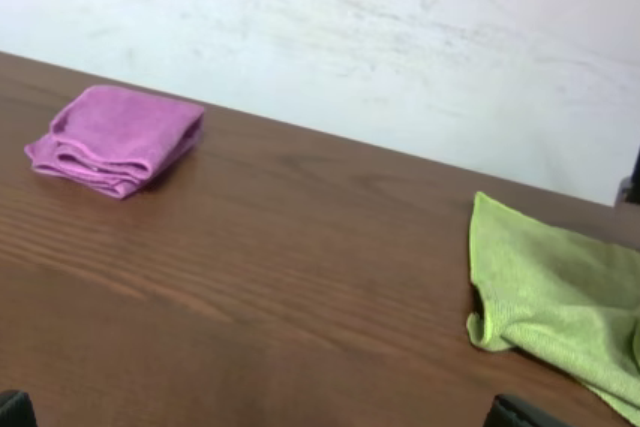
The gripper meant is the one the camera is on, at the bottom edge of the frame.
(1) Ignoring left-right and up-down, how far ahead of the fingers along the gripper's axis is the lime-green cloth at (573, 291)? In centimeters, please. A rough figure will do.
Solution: roughly 31 cm
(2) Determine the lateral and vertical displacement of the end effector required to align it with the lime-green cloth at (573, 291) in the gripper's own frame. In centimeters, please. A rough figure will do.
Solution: 29 cm right / 16 cm down
